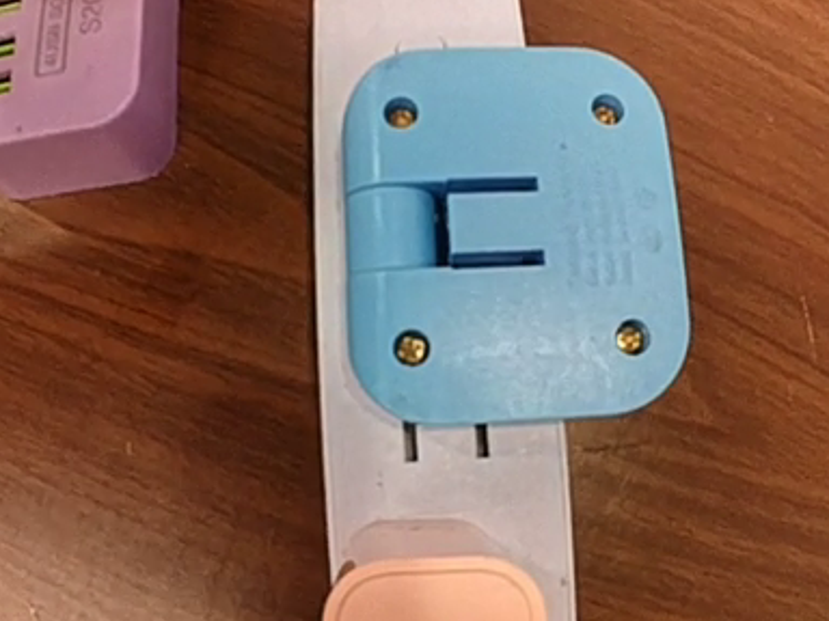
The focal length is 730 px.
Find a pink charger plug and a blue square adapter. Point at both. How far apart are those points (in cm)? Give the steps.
Pink charger plug: at (61, 72), depth ~ 13.3 cm
Blue square adapter: at (519, 283), depth ~ 11.6 cm
Difference across the image ~ 10.2 cm
Depth difference = 13.3 - 11.6 = 1.7 cm
Distance = sqrt(difference across the image**2 + depth difference**2) = sqrt(10.2**2 + 1.7**2) = 10.3 cm
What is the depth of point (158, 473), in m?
0.152
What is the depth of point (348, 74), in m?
0.141
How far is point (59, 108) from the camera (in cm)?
13.2
